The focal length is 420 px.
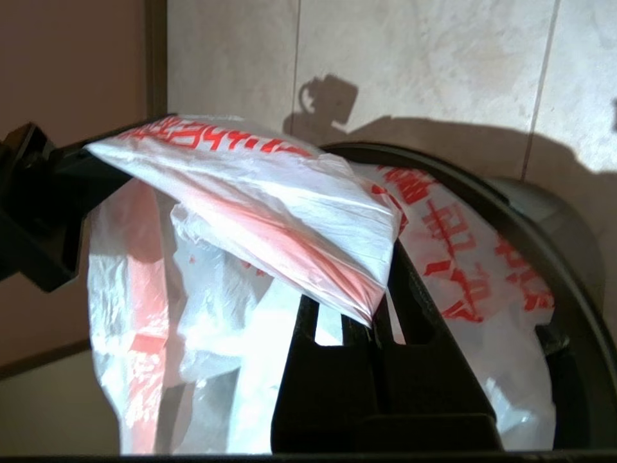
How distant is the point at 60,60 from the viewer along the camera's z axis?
0.615 m

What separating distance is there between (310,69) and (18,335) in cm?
60.6

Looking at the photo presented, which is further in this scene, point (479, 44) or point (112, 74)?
point (112, 74)

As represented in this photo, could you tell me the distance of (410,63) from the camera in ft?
1.496

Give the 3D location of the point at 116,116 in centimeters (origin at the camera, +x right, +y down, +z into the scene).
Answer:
(-32.1, -19.3, 69.4)

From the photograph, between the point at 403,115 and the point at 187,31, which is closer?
the point at 403,115

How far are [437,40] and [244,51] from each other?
302 mm

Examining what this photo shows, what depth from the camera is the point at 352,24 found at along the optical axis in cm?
49.6

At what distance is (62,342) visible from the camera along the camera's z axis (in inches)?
27.91

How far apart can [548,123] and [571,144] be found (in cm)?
2.8

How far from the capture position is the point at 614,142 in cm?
34.5

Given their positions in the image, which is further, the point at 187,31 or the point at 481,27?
the point at 187,31

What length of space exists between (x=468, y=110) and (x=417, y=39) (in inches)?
3.94

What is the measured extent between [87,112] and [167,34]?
19.8cm

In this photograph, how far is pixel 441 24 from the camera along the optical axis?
16.84 inches

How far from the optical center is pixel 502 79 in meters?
0.397

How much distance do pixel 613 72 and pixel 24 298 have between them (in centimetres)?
80.5

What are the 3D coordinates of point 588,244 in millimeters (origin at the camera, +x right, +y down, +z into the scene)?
(256, 11, 366)

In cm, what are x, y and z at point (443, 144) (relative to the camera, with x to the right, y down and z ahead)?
(14.7, -9.5, 44.5)

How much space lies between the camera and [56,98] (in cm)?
62.3

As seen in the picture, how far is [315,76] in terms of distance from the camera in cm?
54.1
